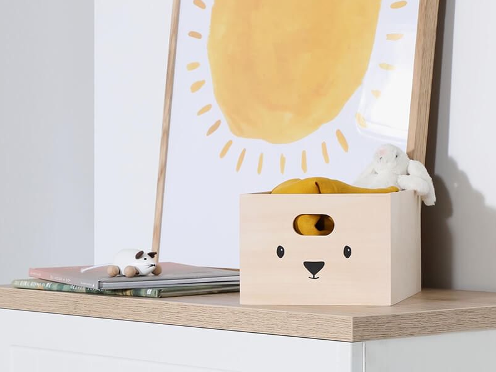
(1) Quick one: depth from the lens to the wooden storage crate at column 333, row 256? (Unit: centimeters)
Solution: 245 centimeters.
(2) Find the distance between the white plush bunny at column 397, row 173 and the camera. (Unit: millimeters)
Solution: 2601 millimeters.
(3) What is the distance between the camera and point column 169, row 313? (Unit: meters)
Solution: 2.52 meters.
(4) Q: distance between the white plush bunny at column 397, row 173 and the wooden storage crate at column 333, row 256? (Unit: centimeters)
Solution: 23 centimeters.
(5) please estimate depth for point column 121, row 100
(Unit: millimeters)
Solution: 3412 millimeters.
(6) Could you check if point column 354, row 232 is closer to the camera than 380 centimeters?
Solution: Yes.
